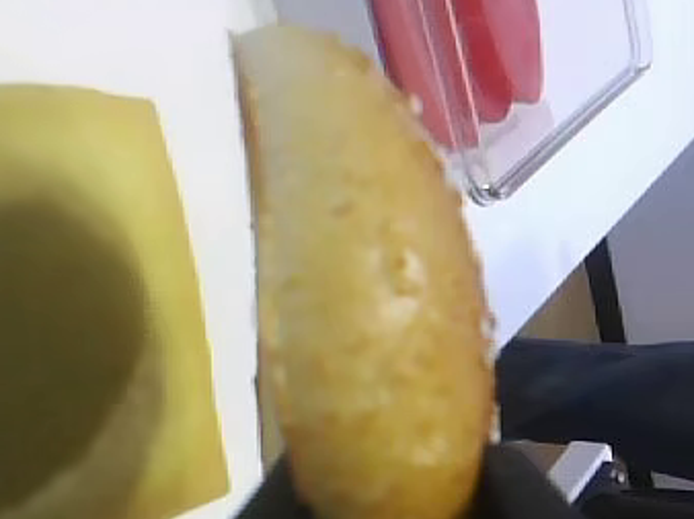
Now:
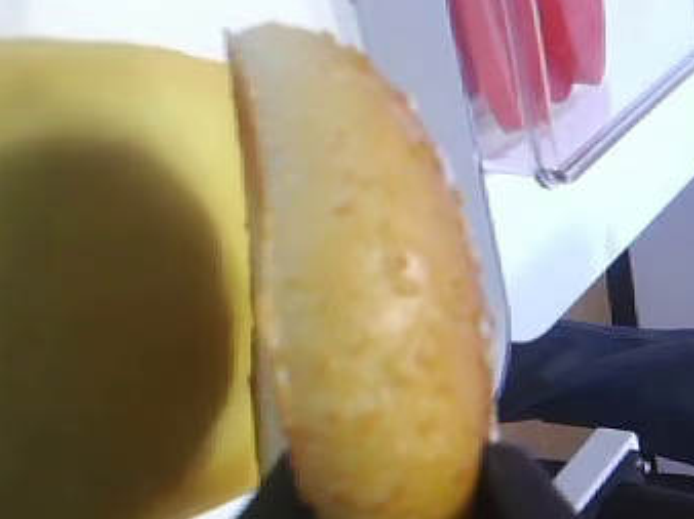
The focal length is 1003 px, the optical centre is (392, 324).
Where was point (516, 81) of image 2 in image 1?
[445, 105]
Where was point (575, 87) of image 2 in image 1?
[513, 106]
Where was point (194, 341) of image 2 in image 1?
[119, 367]
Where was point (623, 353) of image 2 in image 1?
[604, 368]
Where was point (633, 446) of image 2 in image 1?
[607, 457]
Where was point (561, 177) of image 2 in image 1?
[495, 194]
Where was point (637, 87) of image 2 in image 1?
[572, 104]
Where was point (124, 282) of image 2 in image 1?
[44, 312]
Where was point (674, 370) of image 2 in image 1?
[656, 382]
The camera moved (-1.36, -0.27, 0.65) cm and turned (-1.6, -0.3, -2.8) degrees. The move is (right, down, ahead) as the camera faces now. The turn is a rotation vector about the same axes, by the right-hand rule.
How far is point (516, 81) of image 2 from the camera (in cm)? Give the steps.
In image 1: (445, 105)
Lens distortion: small
Corrected for the turn = (445, 105) rotated by (1.6, 0.3, 2.8) degrees = (462, 78)
Parallax in x = 462 − 516 = -54 px
Pixels from centre = 462 − 392 = 70 px
Depth = (focal length × move right − pixels from centre × move ahead) / parallax = (1003 × (-1.36) − 70 × 0.65) / (-54) = (-1364.08 − 45.5) / (-54) = -1409.58 / (-54) = 26.1 cm
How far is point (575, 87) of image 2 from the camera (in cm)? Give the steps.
In image 1: (513, 106)
Lens distortion: small
Corrected for the turn = (513, 106) rotated by (1.6, 0.3, 2.8) degrees = (530, 83)
Parallax in x = 530 − 575 = -45 px
Pixels from centre = 530 − 392 = 138 px
Depth = (focal length × move right − pixels from centre × move ahead) / parallax = (1003 × (-1.36) − 138 × 0.65) / (-45) = (-1364.08 − 89.7) / (-45) = -1453.78 / (-45) = 32.3 cm
